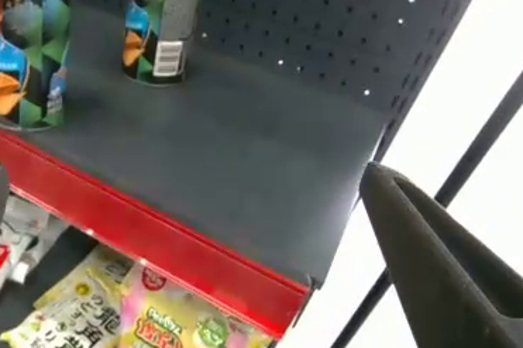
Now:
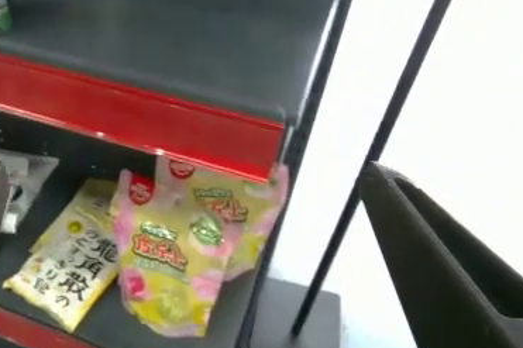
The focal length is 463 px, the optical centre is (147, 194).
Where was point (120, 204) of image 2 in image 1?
[131, 285]
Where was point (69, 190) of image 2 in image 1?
[84, 249]
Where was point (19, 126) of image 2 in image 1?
hidden
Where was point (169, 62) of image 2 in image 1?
[207, 193]
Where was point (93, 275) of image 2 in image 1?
[91, 344]
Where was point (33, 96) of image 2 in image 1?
[69, 199]
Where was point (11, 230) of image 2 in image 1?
[20, 280]
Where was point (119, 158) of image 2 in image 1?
hidden
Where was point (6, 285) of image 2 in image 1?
[3, 337]
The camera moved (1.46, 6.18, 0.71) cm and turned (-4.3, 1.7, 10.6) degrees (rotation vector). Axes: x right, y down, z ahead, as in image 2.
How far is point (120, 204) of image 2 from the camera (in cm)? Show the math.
In image 1: (131, 285)
Lens distortion: small
Corrected for the turn = (131, 285) rotated by (4.3, -1.7, -10.6) degrees = (131, 252)
Shift in y = 252 - 204 = 48 px
Pixels from centre = 252 - 194 = 58 px
Depth = (focal length * move down - pixels from centre * move ahead) / shift = (463 * 6.18 - 58 * 0.71) / 48 = (2861.34 - 41.18) / 48 = 2820.16 / 48 = 58.8 cm
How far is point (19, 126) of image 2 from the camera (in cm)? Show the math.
In image 1: hidden, so can't triangulate
Depth ≈ 84.6 cm
